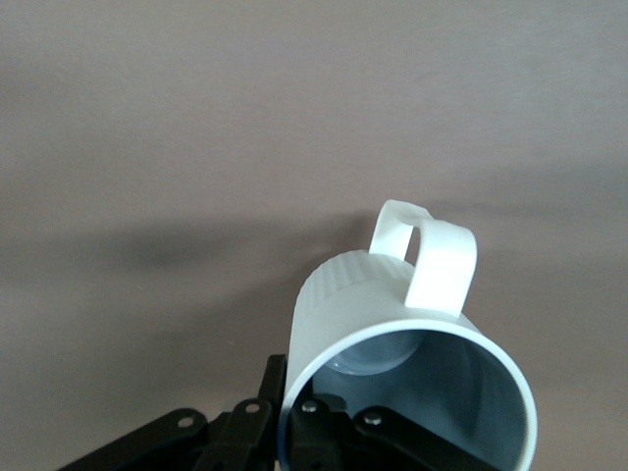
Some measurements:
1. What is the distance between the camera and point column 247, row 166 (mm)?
About 216 mm.
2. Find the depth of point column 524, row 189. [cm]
About 20.7 cm.
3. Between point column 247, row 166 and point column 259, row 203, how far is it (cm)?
About 2.2 cm.
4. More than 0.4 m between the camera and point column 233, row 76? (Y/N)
N.
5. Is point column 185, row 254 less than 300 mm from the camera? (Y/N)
Y.
